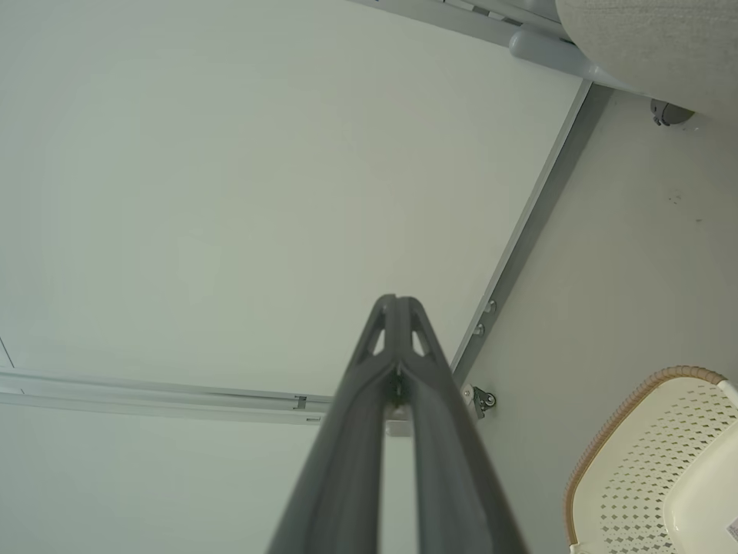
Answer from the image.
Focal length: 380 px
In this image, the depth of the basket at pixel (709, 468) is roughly 16.4 inches.
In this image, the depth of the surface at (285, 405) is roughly 42.7 inches.
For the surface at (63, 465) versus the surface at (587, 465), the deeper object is the surface at (63, 465).
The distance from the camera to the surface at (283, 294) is 35.6 inches.
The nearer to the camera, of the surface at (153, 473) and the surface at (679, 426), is the surface at (679, 426).
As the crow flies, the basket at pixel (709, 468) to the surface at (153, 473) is 39.7 inches.
